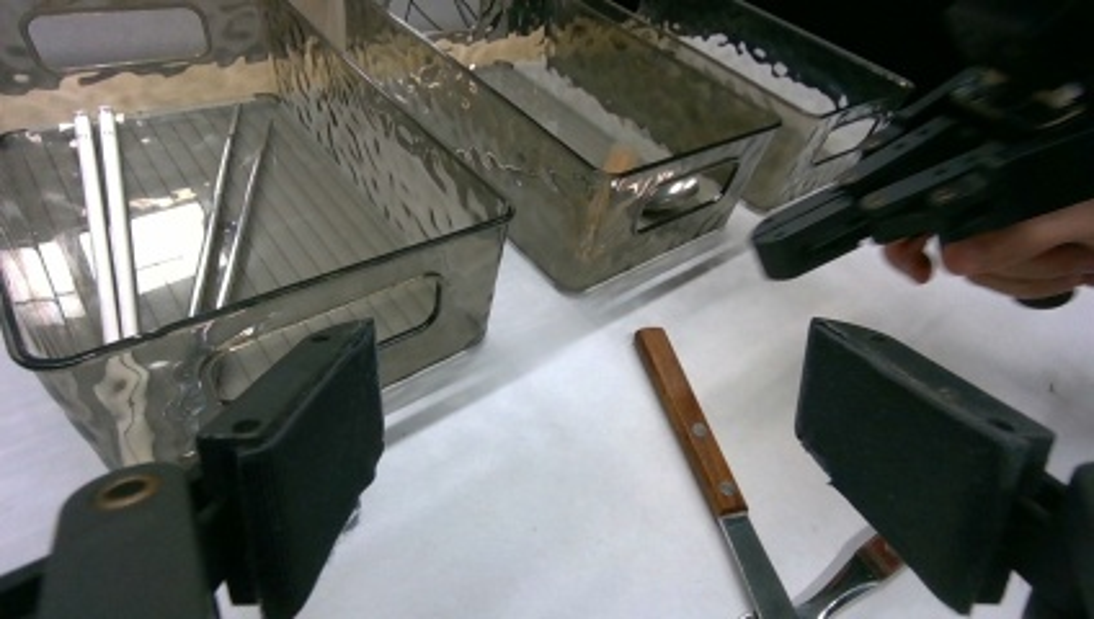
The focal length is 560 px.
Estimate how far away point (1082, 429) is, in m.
0.305
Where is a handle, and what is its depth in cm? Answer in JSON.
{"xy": [697, 439], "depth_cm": 24.1}
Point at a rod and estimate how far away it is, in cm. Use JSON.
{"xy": [230, 140], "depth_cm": 33.7}
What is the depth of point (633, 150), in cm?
42.1
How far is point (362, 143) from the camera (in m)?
0.302
